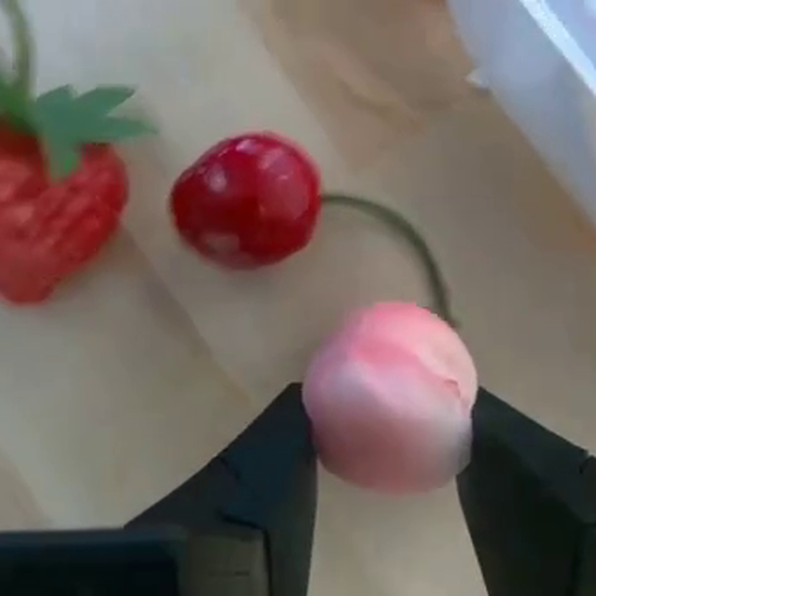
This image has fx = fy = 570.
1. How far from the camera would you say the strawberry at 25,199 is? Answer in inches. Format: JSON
{"estimate_in": 3.7}
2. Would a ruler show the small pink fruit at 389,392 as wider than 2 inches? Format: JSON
{"estimate": false}
